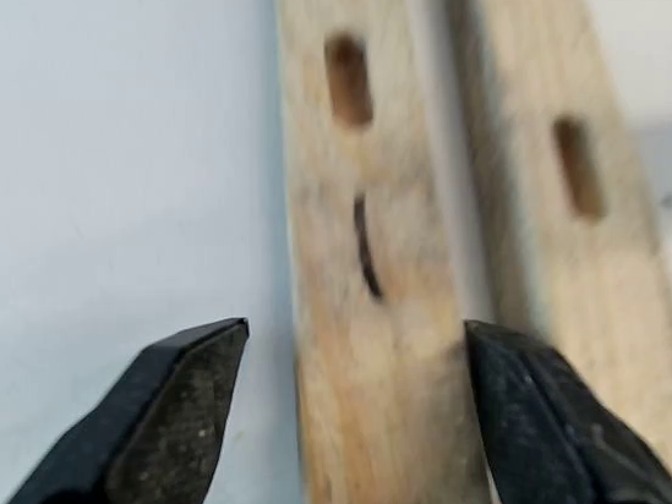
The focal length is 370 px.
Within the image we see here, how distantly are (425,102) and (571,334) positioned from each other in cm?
6.8

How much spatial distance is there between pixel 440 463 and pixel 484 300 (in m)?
0.049

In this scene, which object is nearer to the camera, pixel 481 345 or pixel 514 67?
pixel 481 345

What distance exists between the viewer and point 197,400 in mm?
69

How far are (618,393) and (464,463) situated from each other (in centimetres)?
4.0

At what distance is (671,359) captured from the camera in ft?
0.275

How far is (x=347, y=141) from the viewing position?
9.8 centimetres

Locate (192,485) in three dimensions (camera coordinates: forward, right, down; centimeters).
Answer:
(6.5, -2.7, 4.3)

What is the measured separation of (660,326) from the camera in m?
0.086

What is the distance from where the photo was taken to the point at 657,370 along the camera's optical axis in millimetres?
83

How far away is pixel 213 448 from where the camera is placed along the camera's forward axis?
73 millimetres

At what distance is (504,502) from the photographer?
67 mm

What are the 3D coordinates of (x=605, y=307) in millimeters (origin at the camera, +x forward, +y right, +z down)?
(87, 65, 13)

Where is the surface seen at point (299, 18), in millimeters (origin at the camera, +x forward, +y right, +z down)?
(114, -10, -66)

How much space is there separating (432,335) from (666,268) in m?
0.063

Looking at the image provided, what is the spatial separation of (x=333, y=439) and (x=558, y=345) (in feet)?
0.187

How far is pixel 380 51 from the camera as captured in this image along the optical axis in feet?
0.345

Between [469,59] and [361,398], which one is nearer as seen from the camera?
[361,398]

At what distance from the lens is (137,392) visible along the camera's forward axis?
0.193 feet

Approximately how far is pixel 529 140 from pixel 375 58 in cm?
4.6
